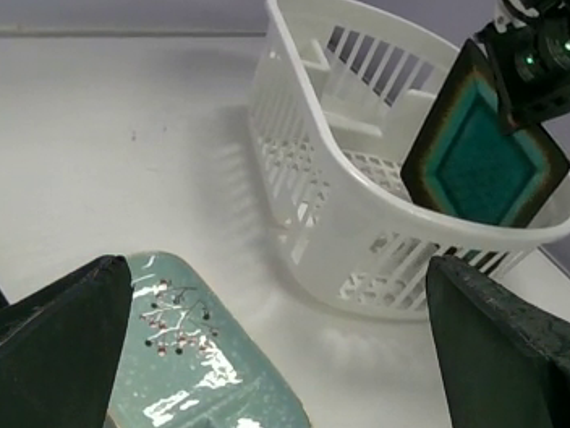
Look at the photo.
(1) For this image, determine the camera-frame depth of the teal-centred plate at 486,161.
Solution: Close to 62.3 cm.
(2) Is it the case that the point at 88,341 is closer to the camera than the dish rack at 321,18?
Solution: yes
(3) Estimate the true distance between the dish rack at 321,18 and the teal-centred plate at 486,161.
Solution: Best guess: 26.9 cm.
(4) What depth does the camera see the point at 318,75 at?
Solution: It's 78.8 cm away.
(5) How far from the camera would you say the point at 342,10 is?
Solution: That's 75.2 cm.
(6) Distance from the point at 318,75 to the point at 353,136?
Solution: About 9.2 cm.
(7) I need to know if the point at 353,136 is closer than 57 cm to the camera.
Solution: no
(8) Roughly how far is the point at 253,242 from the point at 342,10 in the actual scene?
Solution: They're about 31.1 cm apart.
